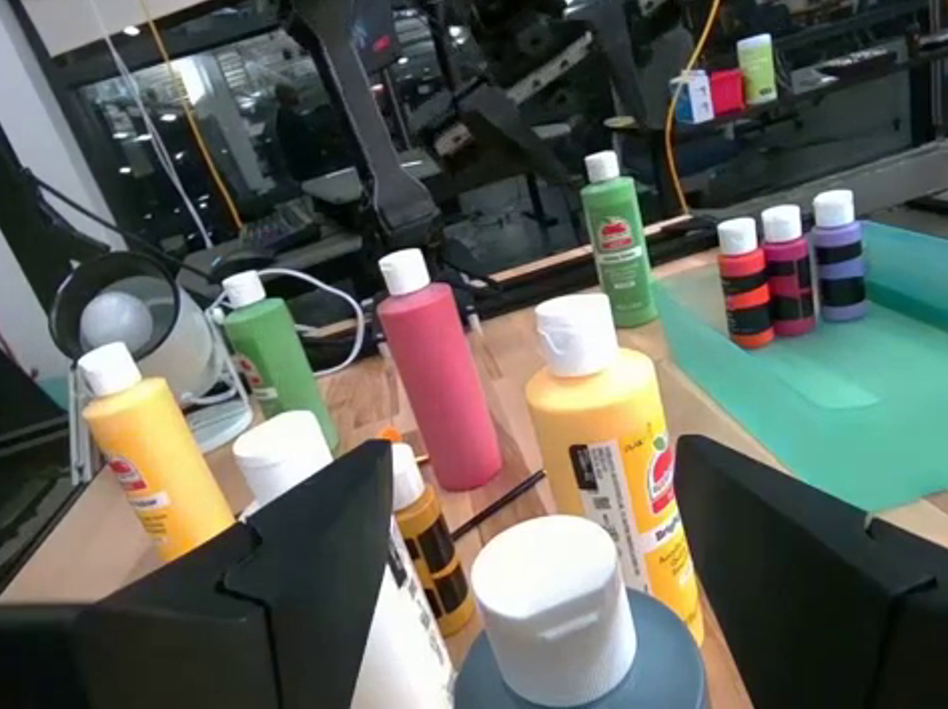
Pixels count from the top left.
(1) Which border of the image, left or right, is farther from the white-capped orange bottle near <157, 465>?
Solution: Right
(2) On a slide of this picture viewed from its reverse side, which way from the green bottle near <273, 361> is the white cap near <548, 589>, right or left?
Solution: Left
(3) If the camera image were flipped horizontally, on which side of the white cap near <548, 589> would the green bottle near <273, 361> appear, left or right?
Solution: Right
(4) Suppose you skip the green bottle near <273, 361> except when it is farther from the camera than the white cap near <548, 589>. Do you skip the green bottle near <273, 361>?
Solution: No
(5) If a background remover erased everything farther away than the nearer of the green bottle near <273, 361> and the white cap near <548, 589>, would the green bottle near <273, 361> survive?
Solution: No
